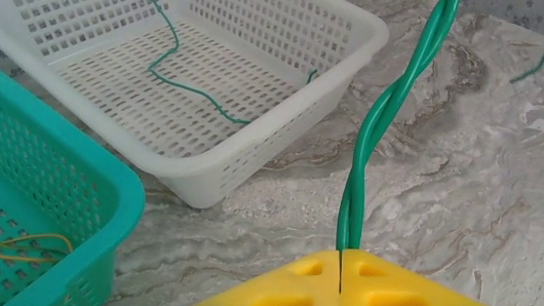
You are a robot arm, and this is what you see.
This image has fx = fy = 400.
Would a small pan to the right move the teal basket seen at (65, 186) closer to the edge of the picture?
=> yes
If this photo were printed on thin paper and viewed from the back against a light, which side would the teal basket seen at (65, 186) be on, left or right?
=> right
